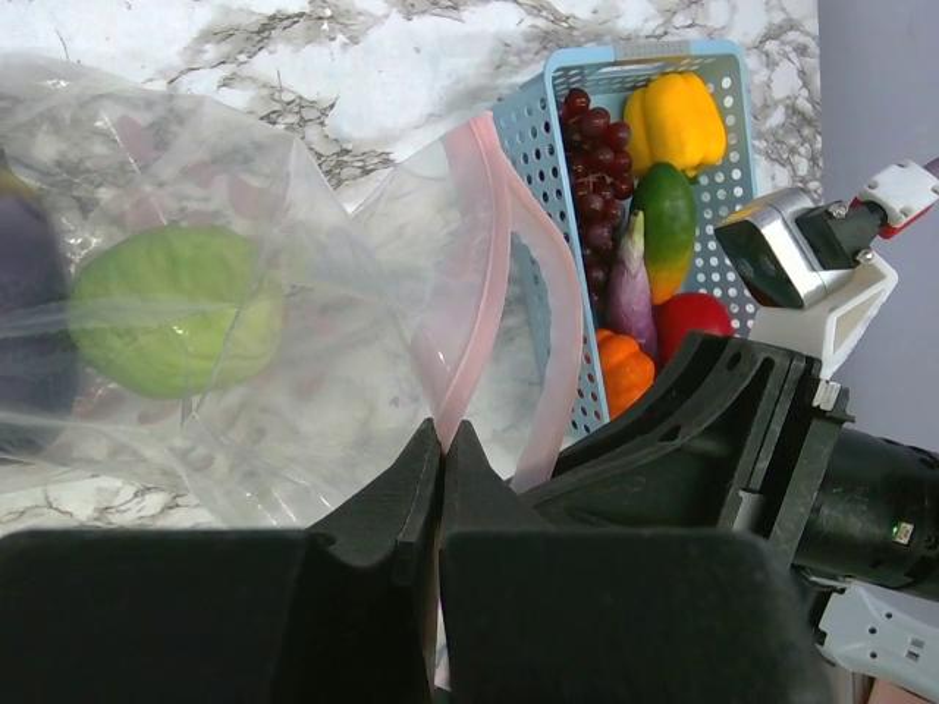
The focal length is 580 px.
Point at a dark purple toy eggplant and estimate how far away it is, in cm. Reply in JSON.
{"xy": [37, 348], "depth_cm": 29.8}
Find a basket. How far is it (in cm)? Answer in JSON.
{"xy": [608, 72], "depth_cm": 42.3}
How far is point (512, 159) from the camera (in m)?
0.426
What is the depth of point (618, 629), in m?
0.029
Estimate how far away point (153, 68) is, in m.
0.325
